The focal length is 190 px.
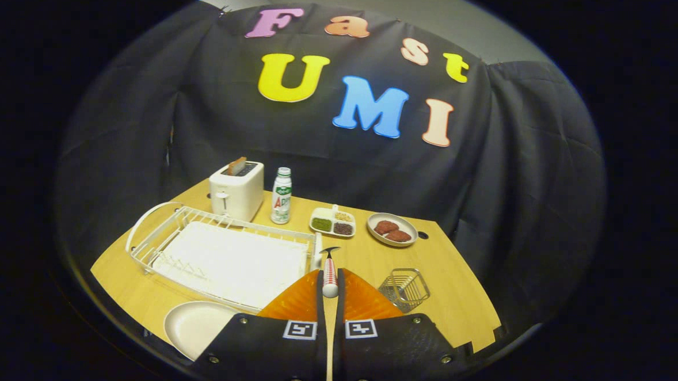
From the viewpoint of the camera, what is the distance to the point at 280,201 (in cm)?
53.7

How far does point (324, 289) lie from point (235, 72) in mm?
1060

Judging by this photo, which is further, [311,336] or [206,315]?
[206,315]

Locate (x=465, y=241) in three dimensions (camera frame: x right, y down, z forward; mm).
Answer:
(748, 333, 891)

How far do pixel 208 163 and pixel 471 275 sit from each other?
125.3cm

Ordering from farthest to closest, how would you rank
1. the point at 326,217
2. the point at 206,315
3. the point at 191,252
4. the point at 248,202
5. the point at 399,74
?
the point at 399,74
the point at 326,217
the point at 248,202
the point at 191,252
the point at 206,315

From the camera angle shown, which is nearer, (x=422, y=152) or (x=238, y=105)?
(x=238, y=105)

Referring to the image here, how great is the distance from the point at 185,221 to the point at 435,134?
47.15 inches

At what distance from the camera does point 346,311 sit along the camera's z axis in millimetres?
77

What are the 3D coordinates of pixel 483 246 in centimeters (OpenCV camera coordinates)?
(79.5, 33.7, 75.8)

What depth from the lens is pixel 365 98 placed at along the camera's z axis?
2.667 feet

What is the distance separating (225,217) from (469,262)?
1.178m

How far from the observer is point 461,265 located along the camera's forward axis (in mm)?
499

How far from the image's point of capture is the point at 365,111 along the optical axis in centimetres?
83.9

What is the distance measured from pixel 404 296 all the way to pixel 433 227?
0.487m

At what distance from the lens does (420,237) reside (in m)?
0.651

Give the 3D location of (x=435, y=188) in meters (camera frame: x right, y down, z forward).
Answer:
(0.544, -0.018, 0.968)

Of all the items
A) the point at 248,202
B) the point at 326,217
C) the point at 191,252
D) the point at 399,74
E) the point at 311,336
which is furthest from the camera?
the point at 399,74

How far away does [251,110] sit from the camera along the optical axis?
75.0 centimetres

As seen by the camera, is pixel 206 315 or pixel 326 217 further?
pixel 326 217

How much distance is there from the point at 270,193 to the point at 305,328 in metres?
0.782

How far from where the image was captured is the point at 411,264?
1.623ft

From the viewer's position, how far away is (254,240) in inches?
17.68
